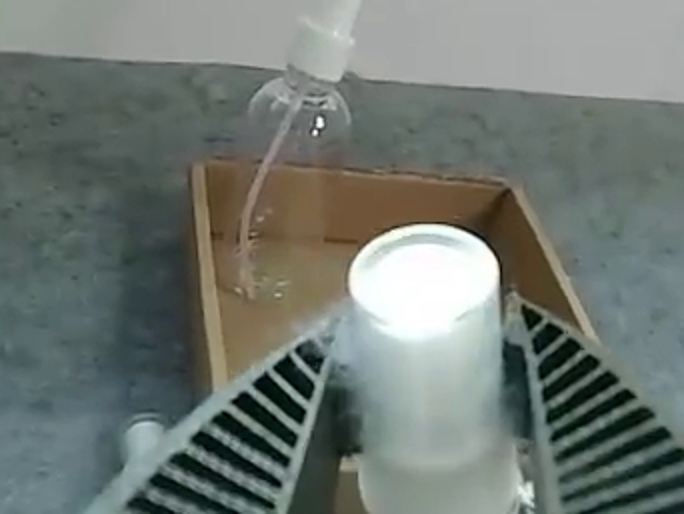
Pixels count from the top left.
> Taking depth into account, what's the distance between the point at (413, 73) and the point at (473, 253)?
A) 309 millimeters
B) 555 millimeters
B
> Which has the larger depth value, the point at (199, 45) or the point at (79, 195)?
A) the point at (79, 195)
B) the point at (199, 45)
B
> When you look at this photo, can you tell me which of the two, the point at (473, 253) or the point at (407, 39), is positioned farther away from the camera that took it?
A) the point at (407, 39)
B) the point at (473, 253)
A
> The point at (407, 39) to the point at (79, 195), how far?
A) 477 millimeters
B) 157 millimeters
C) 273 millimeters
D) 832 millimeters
C
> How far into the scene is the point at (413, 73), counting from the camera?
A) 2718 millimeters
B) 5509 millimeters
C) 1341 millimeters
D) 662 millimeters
D
